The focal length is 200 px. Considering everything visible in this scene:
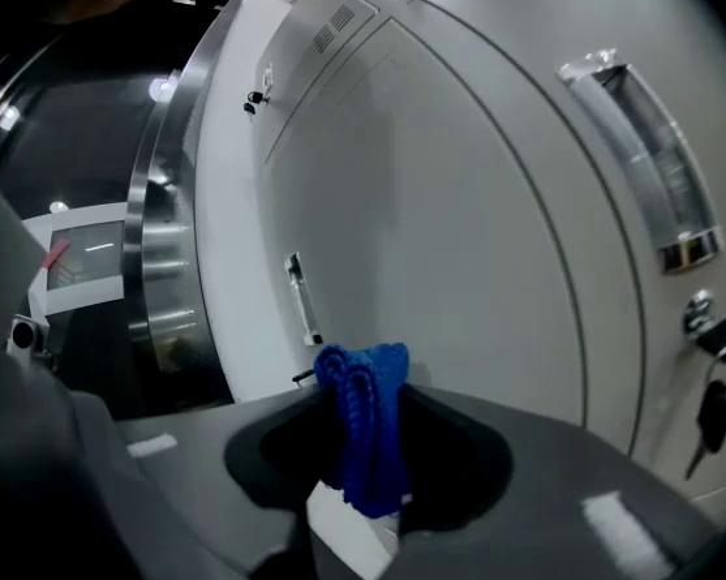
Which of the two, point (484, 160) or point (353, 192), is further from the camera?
point (353, 192)

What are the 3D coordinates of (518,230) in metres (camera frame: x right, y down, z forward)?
(0.074, -0.029, 0.077)

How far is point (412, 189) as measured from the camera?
112 millimetres

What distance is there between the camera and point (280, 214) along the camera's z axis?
0.792ft

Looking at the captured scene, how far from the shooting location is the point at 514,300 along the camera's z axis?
0.083 m

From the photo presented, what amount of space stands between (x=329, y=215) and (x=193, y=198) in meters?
0.239

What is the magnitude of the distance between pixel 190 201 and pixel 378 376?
339 millimetres

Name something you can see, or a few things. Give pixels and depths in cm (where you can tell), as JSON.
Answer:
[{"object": "cloth", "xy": [365, 428], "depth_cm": 8.9}, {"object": "pale door", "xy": [468, 246], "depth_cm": 9.6}, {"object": "handle", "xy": [652, 167]}]

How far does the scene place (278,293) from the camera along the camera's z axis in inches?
10.90

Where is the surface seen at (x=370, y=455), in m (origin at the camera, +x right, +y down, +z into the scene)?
(0.004, 0.084, 0.082)

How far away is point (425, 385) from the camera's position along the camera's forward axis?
126 millimetres

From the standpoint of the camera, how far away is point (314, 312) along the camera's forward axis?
209 mm

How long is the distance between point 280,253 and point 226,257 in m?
0.098

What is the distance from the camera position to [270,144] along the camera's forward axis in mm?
251

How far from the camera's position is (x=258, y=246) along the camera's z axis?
298mm

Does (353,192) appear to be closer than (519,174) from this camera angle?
No

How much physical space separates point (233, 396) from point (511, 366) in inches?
11.91

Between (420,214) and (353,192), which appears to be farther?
(353,192)
